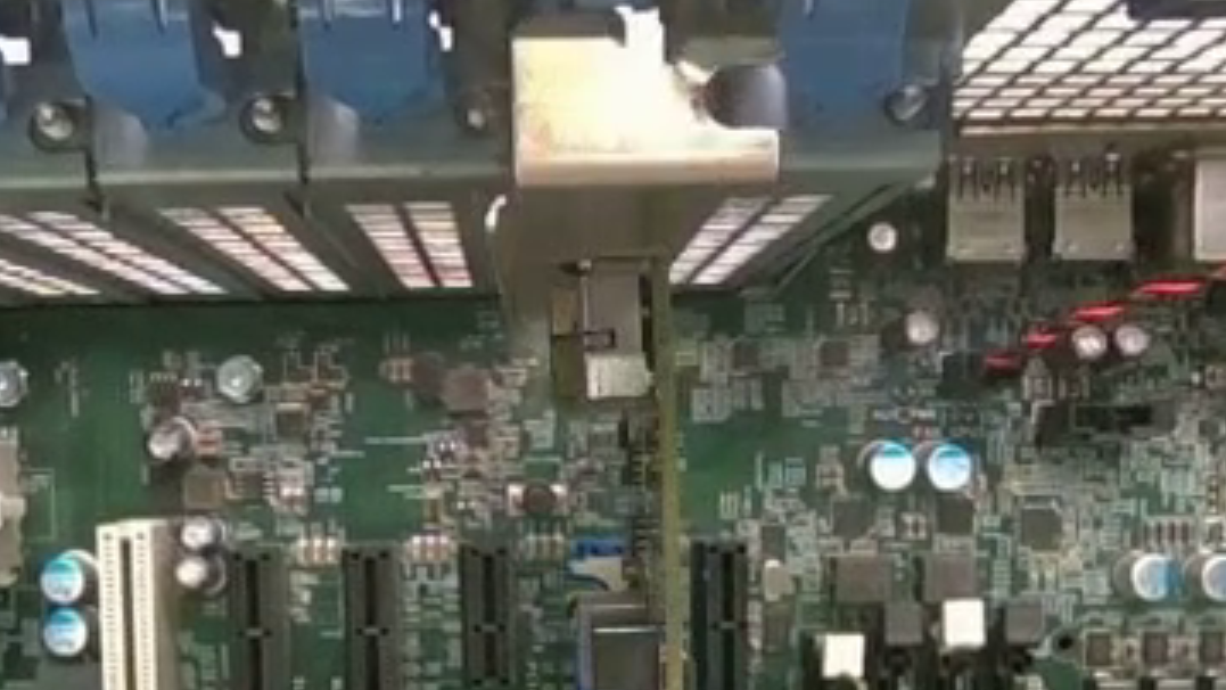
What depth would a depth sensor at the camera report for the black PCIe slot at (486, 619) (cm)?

23.1 centimeters

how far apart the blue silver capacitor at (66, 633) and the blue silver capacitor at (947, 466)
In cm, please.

15.5 centimeters

